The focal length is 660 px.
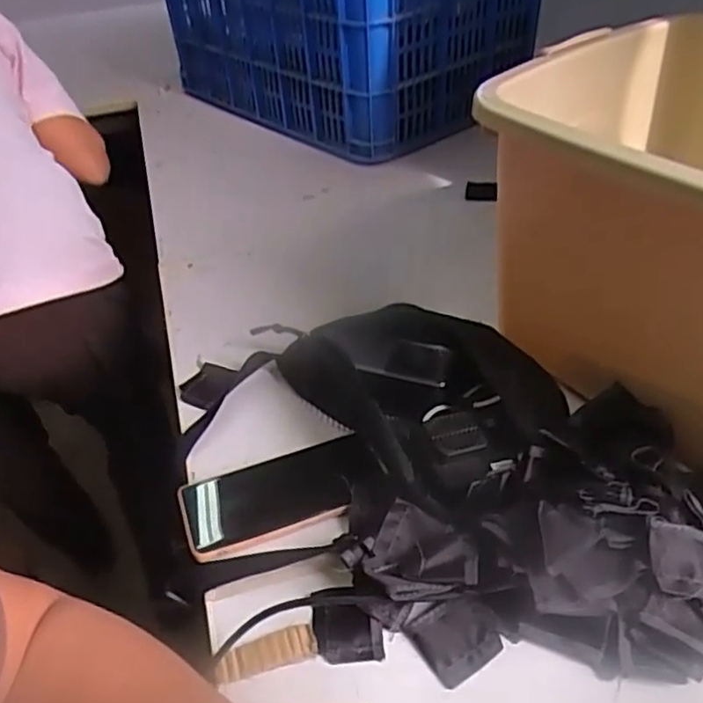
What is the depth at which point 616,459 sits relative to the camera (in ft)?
1.676

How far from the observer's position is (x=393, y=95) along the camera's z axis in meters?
1.044

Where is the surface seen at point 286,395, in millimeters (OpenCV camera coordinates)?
(-64, 45, 640)

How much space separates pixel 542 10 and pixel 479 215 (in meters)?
0.463

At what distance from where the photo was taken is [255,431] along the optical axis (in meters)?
0.594

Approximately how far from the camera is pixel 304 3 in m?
1.111

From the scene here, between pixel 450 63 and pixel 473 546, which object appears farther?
pixel 450 63

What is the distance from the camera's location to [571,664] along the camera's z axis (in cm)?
40.7

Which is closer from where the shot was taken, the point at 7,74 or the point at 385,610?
the point at 385,610

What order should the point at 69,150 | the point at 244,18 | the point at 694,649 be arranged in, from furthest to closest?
the point at 244,18, the point at 69,150, the point at 694,649

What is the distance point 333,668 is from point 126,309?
0.642 meters

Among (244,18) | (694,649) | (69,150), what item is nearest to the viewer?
(694,649)

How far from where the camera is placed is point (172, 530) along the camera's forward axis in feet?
3.803

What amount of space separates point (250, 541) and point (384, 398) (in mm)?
177

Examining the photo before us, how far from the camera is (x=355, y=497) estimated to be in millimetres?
508

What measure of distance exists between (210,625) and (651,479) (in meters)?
0.332

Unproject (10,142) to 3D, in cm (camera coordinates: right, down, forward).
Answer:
(-43.3, -26.2, 85.1)

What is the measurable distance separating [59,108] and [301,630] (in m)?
0.887

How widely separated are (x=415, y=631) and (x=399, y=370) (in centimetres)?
22.7

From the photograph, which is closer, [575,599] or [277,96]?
[575,599]

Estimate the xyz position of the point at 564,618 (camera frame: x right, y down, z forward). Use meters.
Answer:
(0.138, 0.174, 0.415)

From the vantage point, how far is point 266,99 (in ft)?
4.170

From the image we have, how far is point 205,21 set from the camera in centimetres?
132.3
